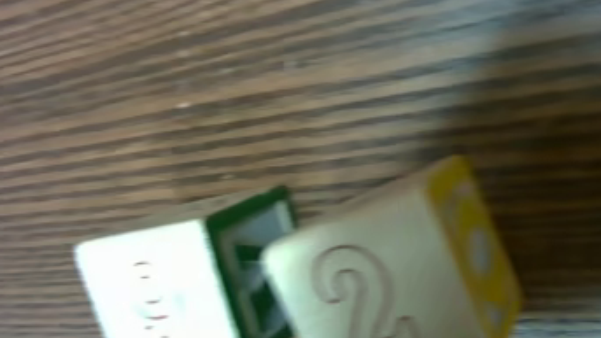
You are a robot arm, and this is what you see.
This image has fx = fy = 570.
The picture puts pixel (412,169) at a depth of 110 mm.
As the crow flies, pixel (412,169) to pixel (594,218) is 35 mm.
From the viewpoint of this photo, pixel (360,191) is 117 mm away.
